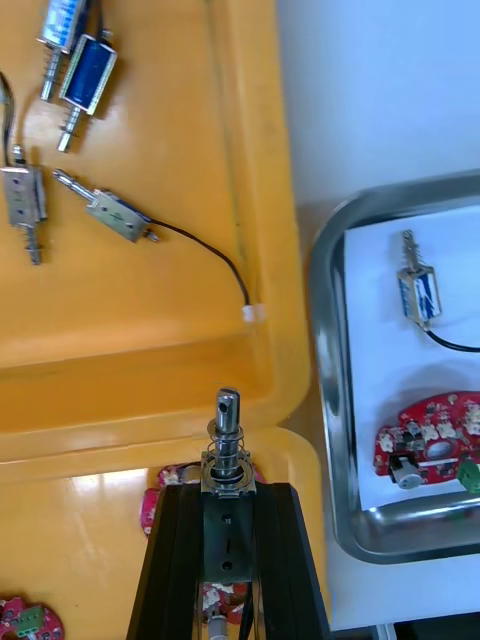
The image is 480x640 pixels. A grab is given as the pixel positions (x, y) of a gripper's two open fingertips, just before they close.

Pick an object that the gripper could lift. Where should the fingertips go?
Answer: [[87, 230], [121, 170]]

